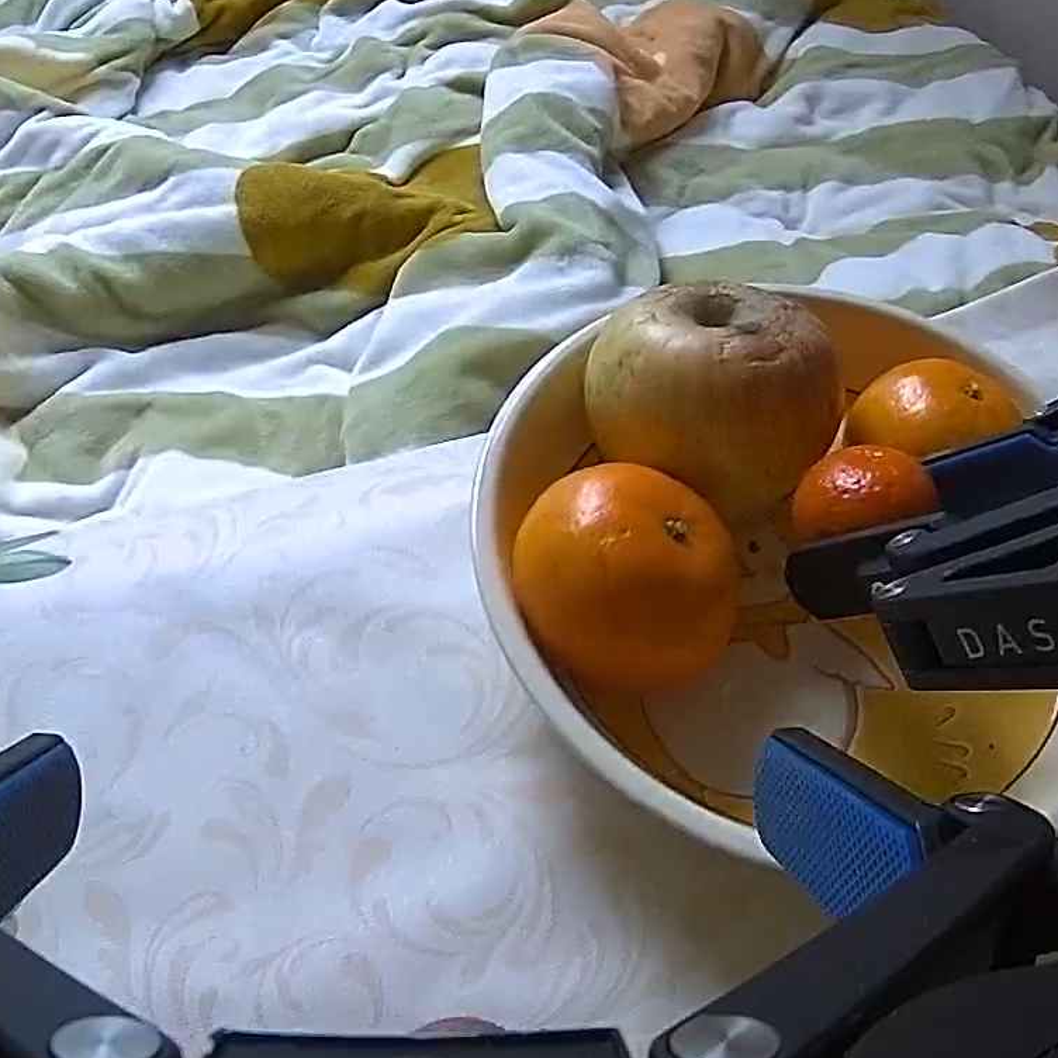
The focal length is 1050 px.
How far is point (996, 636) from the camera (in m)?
0.150
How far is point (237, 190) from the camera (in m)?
0.651
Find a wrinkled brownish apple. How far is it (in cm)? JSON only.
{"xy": [708, 380], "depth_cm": 25.4}
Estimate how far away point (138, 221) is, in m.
0.654
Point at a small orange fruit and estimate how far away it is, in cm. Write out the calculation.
Location: (622, 564)
Edges: (511, 576), (737, 576)
Size in the image = 737 - 511 = 226 px
Real size ≈ 5.4 cm
Distance from the camera = focal length × real size / size in the image = 1050 × 5.4 / 226 = 25.1 cm
